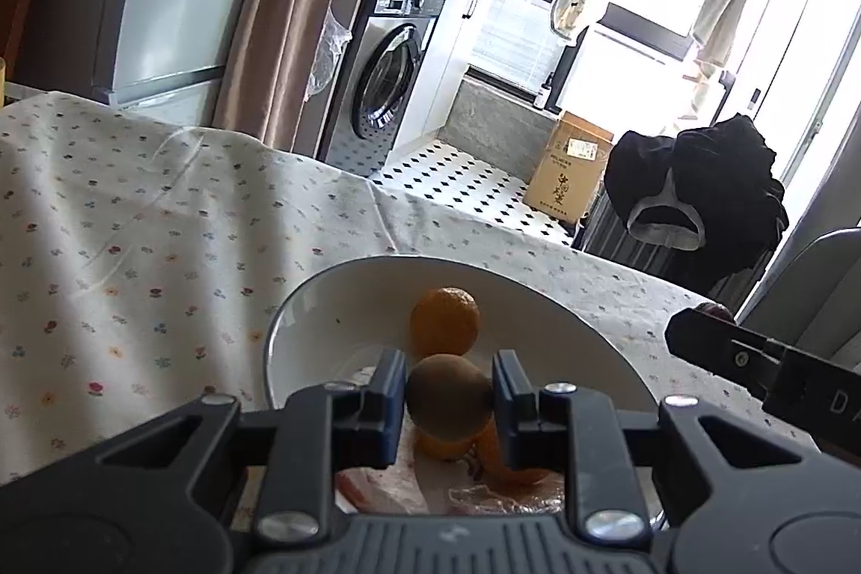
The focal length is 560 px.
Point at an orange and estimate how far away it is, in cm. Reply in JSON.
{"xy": [443, 320], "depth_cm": 28.8}
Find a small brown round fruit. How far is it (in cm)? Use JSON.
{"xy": [448, 394], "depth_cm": 13.1}
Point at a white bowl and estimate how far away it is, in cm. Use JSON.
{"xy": [331, 331], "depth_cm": 26.7}
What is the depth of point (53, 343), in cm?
20.1
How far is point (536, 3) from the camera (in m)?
2.549
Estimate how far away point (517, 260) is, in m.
0.452
